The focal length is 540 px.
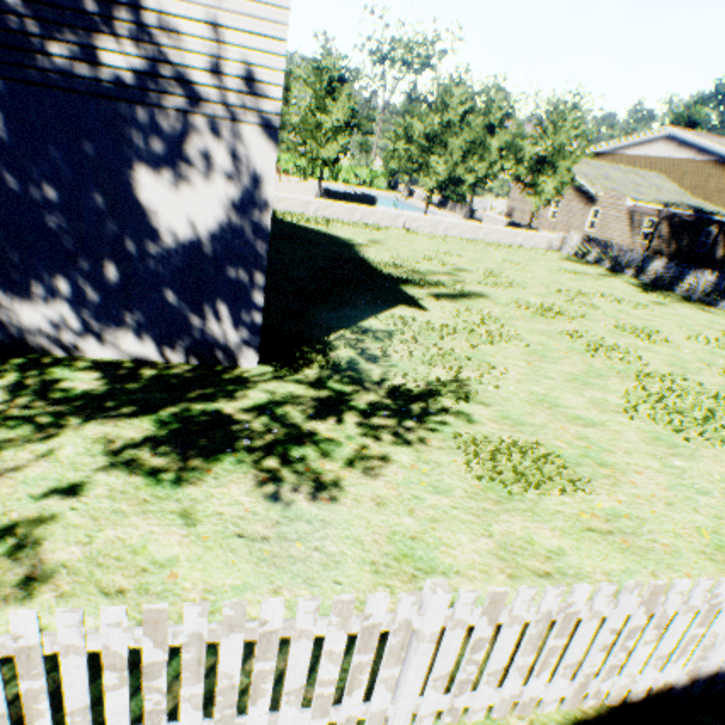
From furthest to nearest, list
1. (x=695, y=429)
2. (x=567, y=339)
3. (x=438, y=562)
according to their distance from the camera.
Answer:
(x=567, y=339), (x=695, y=429), (x=438, y=562)

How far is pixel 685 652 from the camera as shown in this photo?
384 cm

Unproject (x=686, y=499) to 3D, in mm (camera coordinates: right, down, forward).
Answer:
(4373, 1888, 7356)

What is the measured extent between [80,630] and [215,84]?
23.1 ft

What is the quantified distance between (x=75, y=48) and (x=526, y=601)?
786 centimetres

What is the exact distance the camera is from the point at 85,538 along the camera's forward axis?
463 centimetres

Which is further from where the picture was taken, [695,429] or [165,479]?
[695,429]

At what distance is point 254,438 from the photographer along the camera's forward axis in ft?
22.5

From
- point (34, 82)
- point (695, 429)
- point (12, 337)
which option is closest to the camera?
point (34, 82)

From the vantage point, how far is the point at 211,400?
7.63m

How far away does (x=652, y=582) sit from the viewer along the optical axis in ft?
11.2

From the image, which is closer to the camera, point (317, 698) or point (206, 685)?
point (317, 698)

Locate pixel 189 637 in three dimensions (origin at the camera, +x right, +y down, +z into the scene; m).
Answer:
(-0.90, 1.43, 2.64)

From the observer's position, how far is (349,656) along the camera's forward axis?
13.0 feet

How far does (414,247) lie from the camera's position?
2555 centimetres

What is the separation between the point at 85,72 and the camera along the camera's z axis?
7108 millimetres

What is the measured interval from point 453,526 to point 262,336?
19.9 ft

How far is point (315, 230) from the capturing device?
82.8 feet

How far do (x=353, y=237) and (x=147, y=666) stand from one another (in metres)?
23.7

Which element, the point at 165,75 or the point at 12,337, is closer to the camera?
the point at 165,75

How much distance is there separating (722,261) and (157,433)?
46.1m

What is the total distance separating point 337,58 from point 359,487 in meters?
27.9

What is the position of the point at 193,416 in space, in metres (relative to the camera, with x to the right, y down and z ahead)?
(-2.26, 0.74, 7.12)
